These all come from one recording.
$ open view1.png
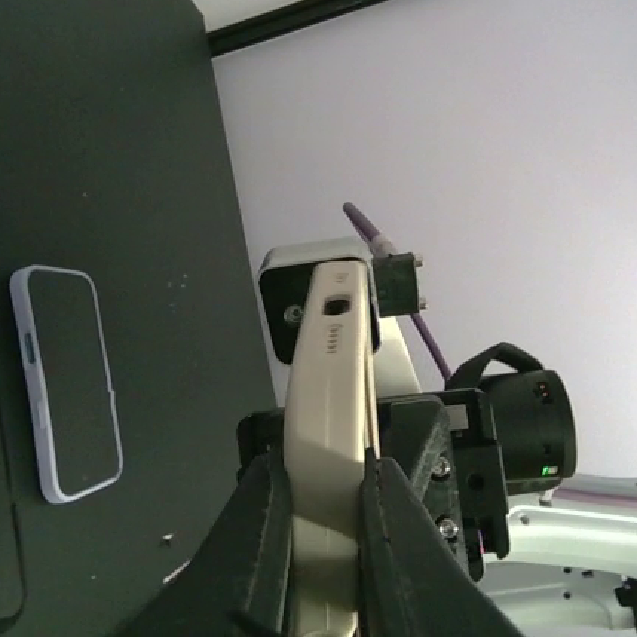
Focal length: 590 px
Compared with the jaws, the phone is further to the left in the image.
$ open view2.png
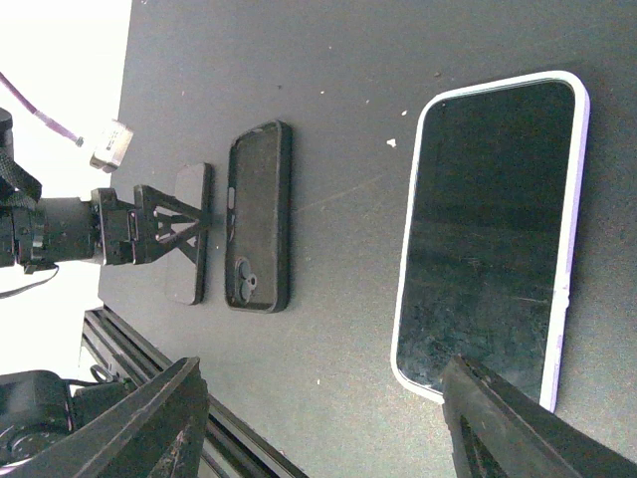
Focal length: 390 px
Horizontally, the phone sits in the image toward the right.
